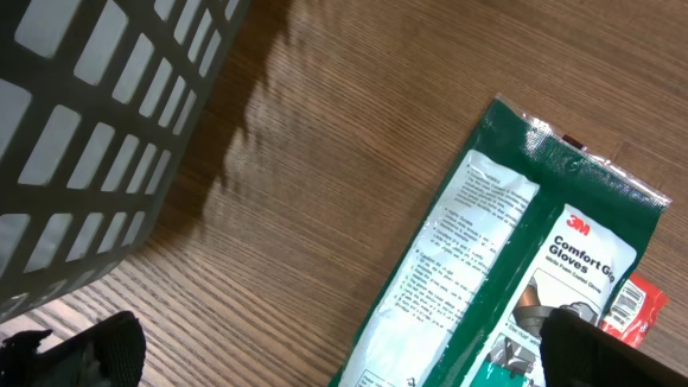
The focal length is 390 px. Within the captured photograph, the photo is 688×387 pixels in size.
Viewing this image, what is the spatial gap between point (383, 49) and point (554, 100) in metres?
0.127

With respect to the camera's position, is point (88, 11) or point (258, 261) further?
point (258, 261)

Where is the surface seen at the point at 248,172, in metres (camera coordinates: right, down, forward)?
(-0.066, -0.014, 0.266)

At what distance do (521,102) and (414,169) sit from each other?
0.090 m

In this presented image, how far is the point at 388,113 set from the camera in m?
0.270

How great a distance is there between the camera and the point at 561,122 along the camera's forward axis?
10.65 inches

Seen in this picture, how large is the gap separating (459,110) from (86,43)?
0.222 meters

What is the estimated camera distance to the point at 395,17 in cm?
27.7

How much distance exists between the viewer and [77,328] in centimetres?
25.7

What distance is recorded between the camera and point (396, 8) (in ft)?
0.910

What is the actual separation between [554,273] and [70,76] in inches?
10.46

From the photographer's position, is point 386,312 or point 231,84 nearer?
point 386,312

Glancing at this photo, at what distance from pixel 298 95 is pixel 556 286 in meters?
0.212

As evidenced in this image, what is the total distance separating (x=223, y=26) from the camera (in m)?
0.222

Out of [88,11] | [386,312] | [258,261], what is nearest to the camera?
[88,11]

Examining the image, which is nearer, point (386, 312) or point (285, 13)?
point (386, 312)

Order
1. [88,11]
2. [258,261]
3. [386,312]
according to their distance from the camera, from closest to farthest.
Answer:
[88,11] → [386,312] → [258,261]

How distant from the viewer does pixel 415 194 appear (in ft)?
0.869

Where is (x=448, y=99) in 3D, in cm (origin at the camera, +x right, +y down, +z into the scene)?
(7.4, -6.6, 27.1)

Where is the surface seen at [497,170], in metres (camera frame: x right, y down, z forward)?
(0.103, -0.016, 0.258)

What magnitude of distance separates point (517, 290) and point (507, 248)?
0.087 feet

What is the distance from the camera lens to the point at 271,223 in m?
0.262

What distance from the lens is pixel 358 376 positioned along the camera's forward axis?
0.768ft
